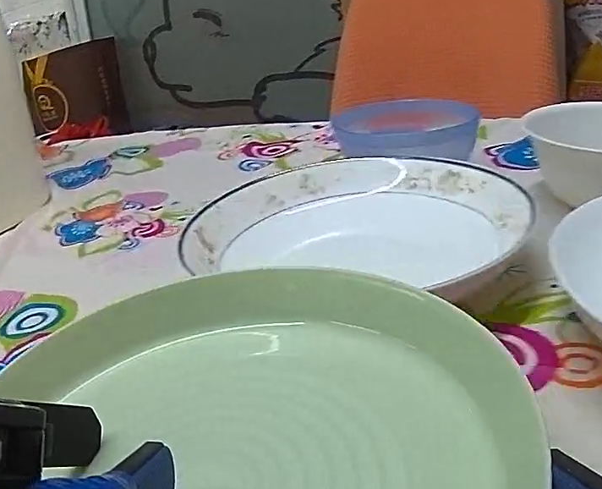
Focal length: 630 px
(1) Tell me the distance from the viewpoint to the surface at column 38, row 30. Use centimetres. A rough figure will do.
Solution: ~180 centimetres
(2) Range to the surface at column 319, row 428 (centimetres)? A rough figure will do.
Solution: ~15 centimetres
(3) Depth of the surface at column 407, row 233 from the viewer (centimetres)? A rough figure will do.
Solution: ~33 centimetres
